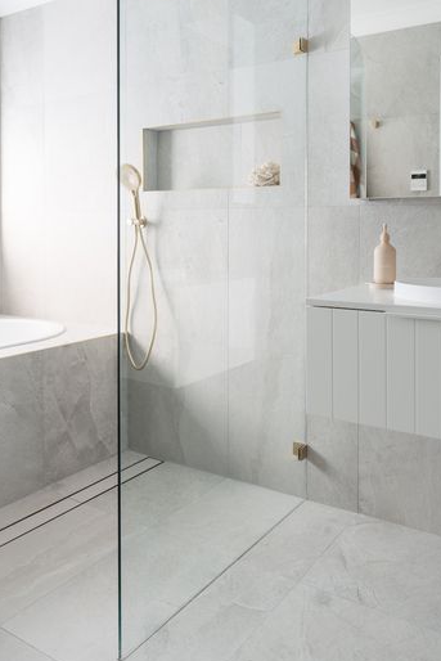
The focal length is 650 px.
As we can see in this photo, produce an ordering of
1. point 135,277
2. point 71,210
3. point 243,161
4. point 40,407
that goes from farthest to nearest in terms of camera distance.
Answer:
point 71,210 > point 40,407 > point 243,161 > point 135,277

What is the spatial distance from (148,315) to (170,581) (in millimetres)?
808

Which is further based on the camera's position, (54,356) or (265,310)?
(54,356)

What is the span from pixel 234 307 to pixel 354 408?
516 millimetres

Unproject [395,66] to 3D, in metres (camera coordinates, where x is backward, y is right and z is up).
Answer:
(-2.27, 0.60, 0.91)

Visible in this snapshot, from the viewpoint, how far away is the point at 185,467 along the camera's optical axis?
1.98m

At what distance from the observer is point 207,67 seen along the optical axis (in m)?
1.96

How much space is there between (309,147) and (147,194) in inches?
40.8

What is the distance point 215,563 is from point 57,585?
518 mm

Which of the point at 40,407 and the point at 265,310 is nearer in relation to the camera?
the point at 265,310

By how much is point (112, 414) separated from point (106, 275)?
770mm

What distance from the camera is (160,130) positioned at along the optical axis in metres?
1.80

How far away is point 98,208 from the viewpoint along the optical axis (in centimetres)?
347

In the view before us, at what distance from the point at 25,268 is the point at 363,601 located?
2.71 metres

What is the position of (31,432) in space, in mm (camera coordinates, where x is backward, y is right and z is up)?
(-2846, -823, -447)

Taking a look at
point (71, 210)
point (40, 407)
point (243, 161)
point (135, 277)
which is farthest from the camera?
point (71, 210)

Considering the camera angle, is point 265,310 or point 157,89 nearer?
point 157,89

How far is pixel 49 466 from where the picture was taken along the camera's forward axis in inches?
116

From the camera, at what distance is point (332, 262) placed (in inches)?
101

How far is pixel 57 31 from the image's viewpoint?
357 cm

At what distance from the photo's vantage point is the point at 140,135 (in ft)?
5.67

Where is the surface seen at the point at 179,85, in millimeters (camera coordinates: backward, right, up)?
(-1848, -114, 682)

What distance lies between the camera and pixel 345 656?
68.3 inches
